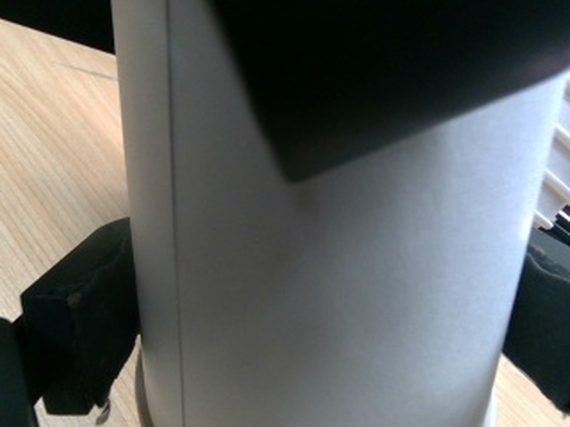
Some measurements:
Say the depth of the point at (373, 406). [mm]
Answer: 63 millimetres
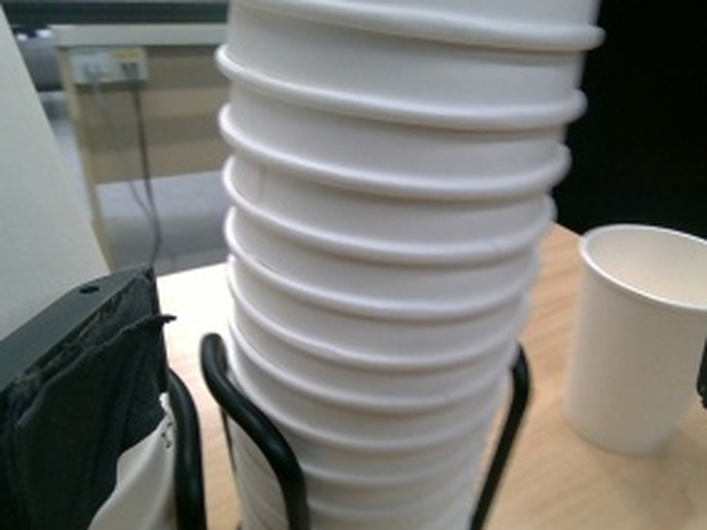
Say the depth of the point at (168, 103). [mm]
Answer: 1472 millimetres
